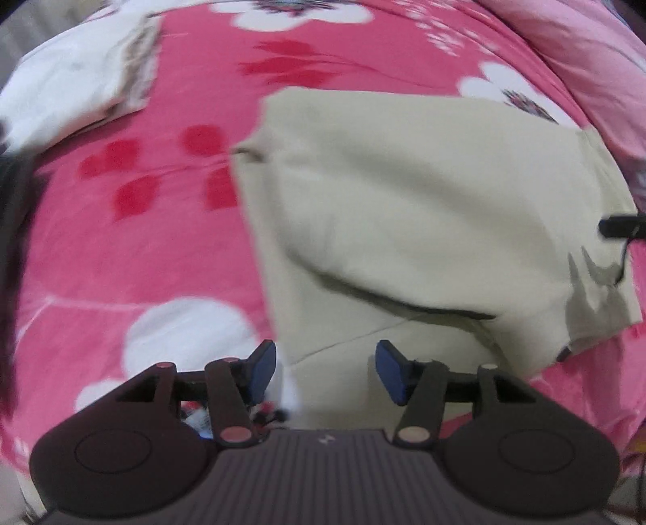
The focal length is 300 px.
Could you estimate how far the surface at (x=174, y=324) is from the camera?
A. 114.7cm
B. 19.6cm
C. 35.3cm
D. 63.7cm
=> B.
The surface at (x=114, y=258): how much farther than the surface at (x=510, y=307)?
A. 7.8cm
B. 1.1cm
C. 2.1cm
D. 4.0cm
=> D.
What depth would a depth sensor at the camera report for the surface at (x=113, y=220)?
A. 21.3cm
B. 32.3cm
C. 49.1cm
D. 74.7cm
=> A.
Camera distance of the surface at (x=215, y=256)?
A. 11.1cm
B. 21.3cm
C. 5.8cm
D. 40.9cm
=> B.
What's the distance from my viewpoint to the surface at (x=246, y=115)?
A. 15.1cm
B. 41.1cm
C. 24.9cm
=> C.
At what distance from the camera does the surface at (x=354, y=52) appear?
A. 72.1cm
B. 44.4cm
C. 16.9cm
D. 27.4cm
=> D.
